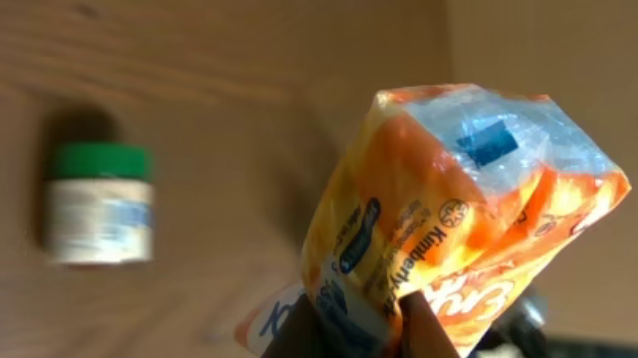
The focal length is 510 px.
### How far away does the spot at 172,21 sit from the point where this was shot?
48.9 centimetres

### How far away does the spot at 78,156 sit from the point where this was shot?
36.3 centimetres

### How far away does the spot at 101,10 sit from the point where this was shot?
43.1 centimetres

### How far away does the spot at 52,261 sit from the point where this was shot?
39.7 centimetres

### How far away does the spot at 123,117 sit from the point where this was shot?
44.6 centimetres

